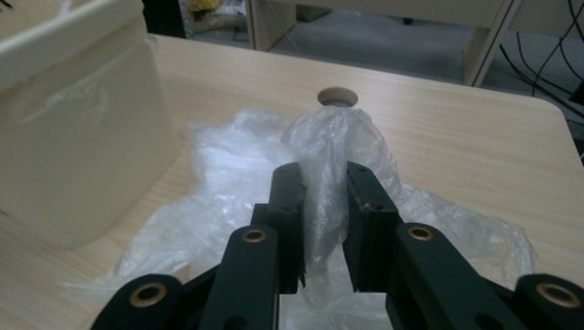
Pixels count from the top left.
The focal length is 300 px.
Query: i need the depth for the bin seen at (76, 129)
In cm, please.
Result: Roughly 19.1 cm.
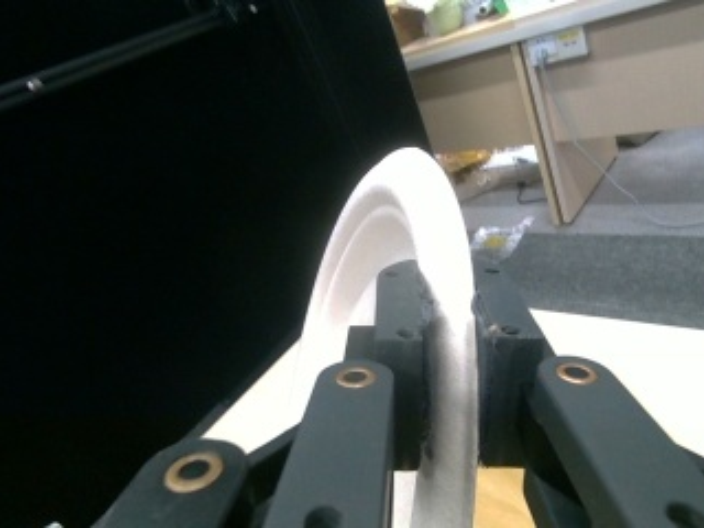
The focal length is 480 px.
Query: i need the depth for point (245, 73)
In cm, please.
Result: Roughly 129.8 cm.
